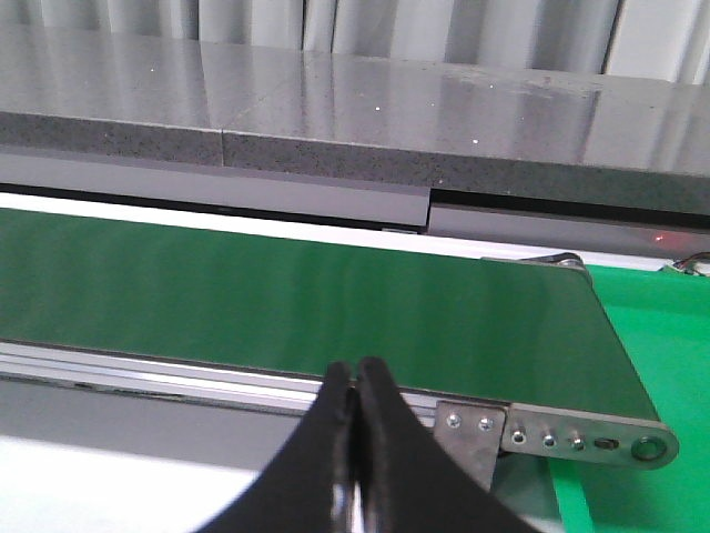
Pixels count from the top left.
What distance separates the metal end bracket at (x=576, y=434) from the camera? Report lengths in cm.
26.6cm

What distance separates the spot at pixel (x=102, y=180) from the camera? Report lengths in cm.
60.4cm

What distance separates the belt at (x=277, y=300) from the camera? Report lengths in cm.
33.7cm

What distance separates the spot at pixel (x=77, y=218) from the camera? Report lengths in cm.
41.8cm

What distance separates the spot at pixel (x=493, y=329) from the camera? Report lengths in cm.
32.4cm

